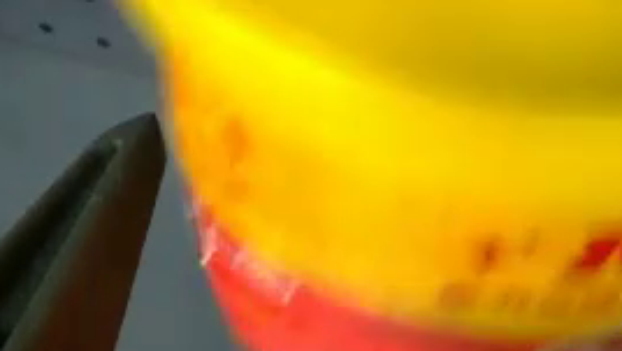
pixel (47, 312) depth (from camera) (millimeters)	88
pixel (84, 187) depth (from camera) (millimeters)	108
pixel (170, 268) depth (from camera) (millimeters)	279
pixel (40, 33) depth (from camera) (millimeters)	342
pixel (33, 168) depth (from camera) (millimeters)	307
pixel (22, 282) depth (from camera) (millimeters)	93
